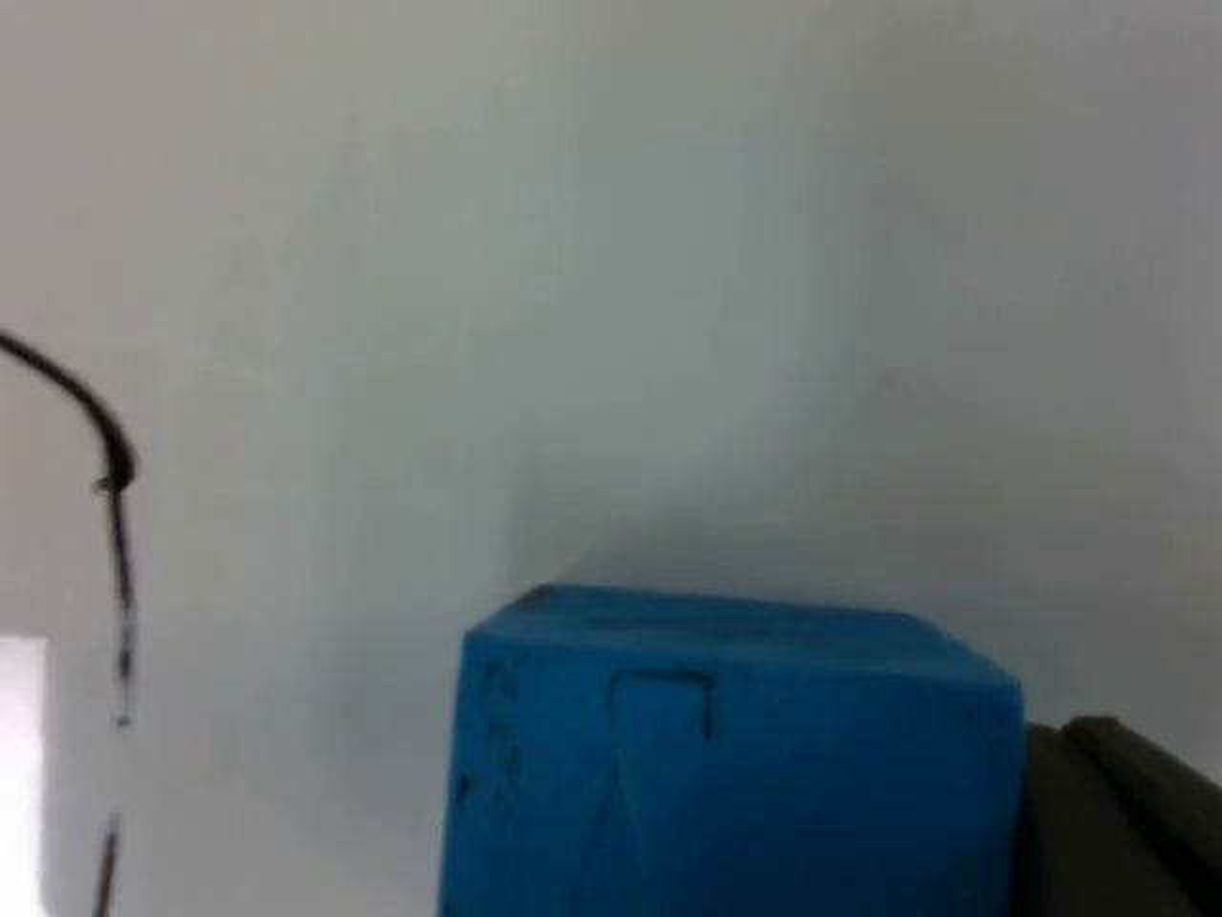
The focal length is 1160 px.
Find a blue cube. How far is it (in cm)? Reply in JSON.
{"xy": [673, 755], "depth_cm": 9.9}
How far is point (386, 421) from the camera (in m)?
0.16
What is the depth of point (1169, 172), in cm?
14.6
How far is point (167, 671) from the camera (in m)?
0.16
